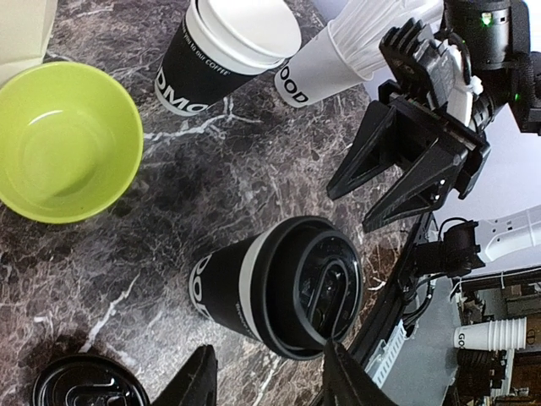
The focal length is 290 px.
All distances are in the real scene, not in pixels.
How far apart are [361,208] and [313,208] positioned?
11.8cm

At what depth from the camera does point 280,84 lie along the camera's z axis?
0.359 metres

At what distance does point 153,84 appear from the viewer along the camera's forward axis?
25.3 centimetres

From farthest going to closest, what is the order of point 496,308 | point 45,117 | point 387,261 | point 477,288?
1. point 496,308
2. point 477,288
3. point 387,261
4. point 45,117

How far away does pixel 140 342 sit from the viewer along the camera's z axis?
0.197m

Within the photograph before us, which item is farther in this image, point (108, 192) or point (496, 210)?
point (496, 210)

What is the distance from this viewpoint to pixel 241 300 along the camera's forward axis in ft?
0.520

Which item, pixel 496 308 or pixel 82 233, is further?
pixel 496 308

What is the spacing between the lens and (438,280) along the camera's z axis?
60.8cm

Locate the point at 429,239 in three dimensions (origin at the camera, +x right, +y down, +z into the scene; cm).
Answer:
(38.4, 8.2, 59.1)

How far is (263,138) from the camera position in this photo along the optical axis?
1.084 feet

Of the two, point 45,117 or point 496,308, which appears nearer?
point 45,117

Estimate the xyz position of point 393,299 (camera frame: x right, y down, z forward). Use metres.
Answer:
(0.224, 0.163, 0.447)

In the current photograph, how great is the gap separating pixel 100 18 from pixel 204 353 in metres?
0.316

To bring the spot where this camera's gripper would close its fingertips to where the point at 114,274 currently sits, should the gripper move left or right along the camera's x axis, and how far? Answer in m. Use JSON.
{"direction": "left", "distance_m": 0.116}

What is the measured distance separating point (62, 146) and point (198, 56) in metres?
0.122

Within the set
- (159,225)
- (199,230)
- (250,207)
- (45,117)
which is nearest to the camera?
(45,117)

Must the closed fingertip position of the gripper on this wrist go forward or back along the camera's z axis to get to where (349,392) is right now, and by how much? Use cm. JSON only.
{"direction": "back", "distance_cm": 3.1}

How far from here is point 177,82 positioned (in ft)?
0.720

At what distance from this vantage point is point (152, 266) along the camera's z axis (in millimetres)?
220

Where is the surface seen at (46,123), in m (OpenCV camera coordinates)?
(-0.163, -0.061, 0.170)

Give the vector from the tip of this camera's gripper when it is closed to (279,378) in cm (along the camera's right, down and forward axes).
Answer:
(1.4, 13.0, 17.7)

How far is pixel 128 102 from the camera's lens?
0.596 feet

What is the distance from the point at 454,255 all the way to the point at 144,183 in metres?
0.479

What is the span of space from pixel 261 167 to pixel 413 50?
22.0 cm

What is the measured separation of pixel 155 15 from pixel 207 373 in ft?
1.133

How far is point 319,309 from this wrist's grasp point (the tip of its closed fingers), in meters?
0.072
